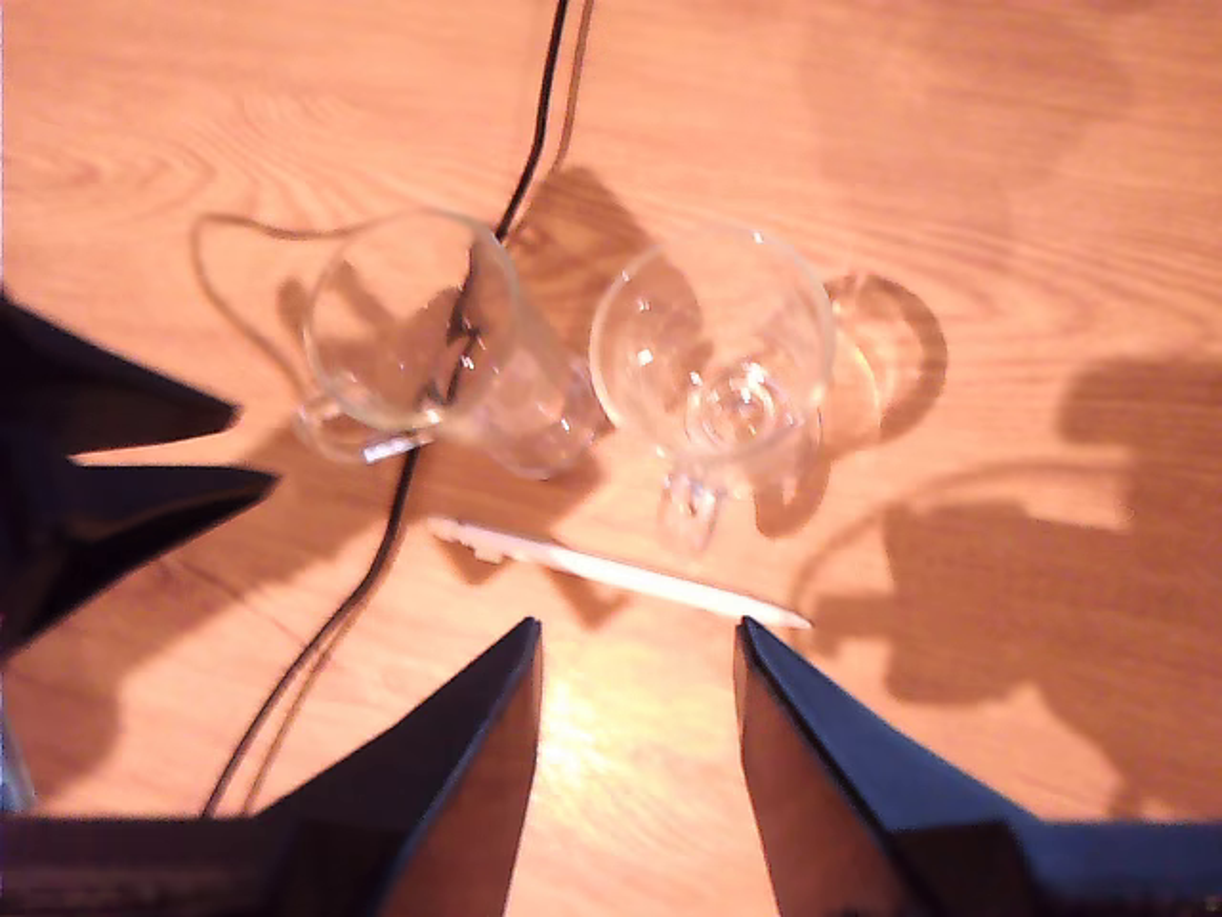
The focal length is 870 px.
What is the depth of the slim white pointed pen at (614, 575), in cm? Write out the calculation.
Actual size ~ 15.0 cm
Edge pixels: (430, 530), (806, 622)
Apparent size = sqrt((806 - 430)**2 + (622 - 530)**2) = 387 px
Depth = focal length * actual size / apparent size = 870 * 15.0 / 387 = 33.7 cm
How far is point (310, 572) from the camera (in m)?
0.36
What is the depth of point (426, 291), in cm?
36.6
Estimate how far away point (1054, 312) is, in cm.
31.3
